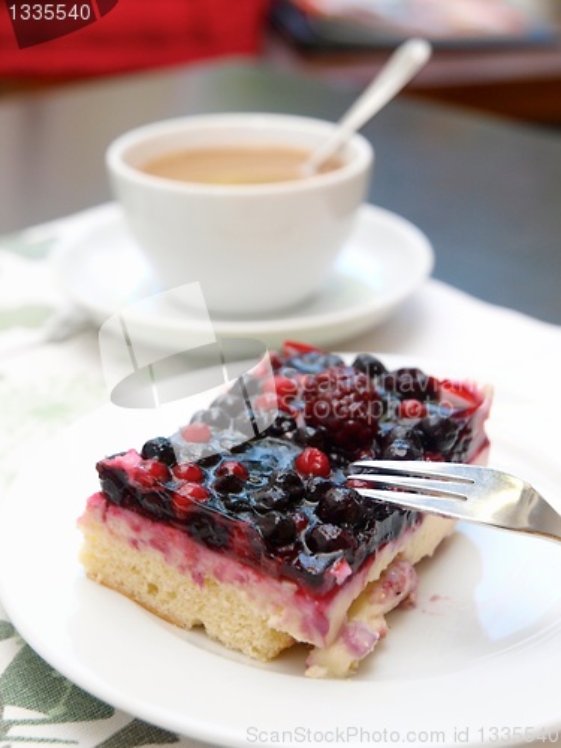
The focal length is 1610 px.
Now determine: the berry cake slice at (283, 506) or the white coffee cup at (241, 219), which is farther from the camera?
My answer is the white coffee cup.
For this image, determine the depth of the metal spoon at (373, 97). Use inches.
23.9 inches from the camera.
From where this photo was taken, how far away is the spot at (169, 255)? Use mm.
The camera is 565 millimeters from the spot at (169, 255).
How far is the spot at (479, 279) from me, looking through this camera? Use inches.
About 24.2 inches.
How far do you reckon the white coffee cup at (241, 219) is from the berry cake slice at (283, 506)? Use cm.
Roughly 16.2 centimeters.
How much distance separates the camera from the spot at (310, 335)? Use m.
Estimated at 0.539 meters.
